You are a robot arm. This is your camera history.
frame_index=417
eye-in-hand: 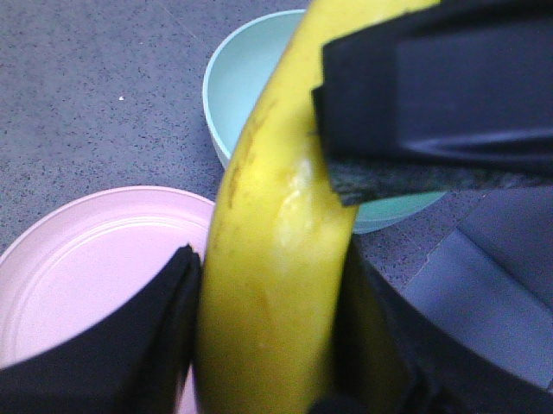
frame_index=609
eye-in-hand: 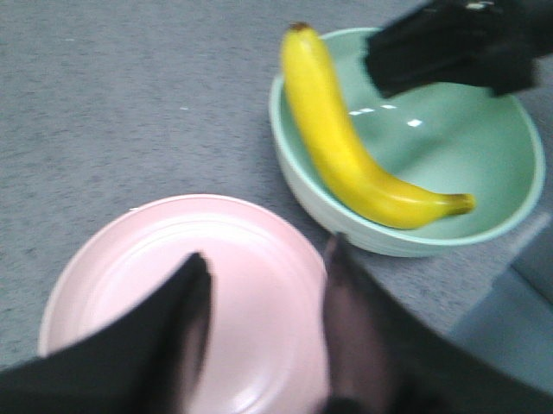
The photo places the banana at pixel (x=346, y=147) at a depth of 0.318 metres.
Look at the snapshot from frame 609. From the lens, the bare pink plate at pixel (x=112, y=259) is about 0.315 metres away.
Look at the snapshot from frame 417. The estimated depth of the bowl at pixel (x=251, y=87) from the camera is 0.371 metres.
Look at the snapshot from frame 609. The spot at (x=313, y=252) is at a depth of 0.320 metres.
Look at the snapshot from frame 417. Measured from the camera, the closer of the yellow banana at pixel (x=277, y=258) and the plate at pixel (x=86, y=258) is the yellow banana.
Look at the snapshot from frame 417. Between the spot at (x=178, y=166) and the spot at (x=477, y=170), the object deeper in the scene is the spot at (x=178, y=166).
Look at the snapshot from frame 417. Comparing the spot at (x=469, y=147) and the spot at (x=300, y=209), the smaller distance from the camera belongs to the spot at (x=469, y=147).
